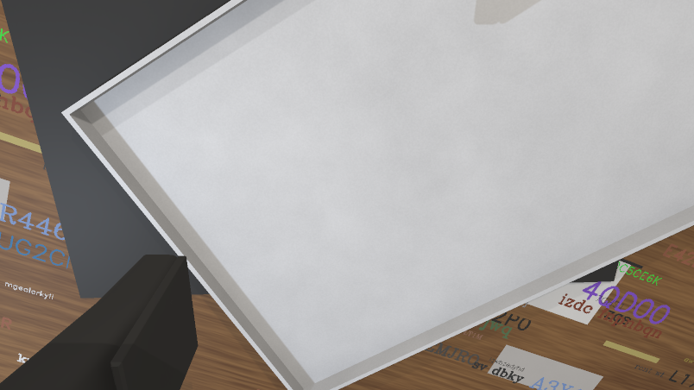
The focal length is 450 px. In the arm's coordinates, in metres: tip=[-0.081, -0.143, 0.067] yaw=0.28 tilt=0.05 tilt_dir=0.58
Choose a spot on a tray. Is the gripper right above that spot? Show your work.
Tray: pixel (405, 152)
Where the gripper would land: (385, 150)
Offset right in the image ≈ 0.009 m
Offset up in the image ≈ -0.001 m
Image right, in the arm's axes = (cos(yaw), sin(yaw)) = (cos(0.28), sin(0.28)) = (0.961, 0.276)
Image up, in the arm's axes = (-sin(yaw), cos(yaw)) = (-0.276, 0.961)
Move = offset right × image right + offset up × image up = 0.009 × (0.961, 0.276) + (-0.001) × (-0.276, 0.961) = (0.009, 0.002) m
Goal = tip + move = (-0.081, -0.143) + (0.009, 0.002) = (-0.072, -0.141) m
Distance to move = √(0.009² + 0.002²) = 0.009 m
Lined up (within 0.02 m)? 0.009 < 0.02, so yes
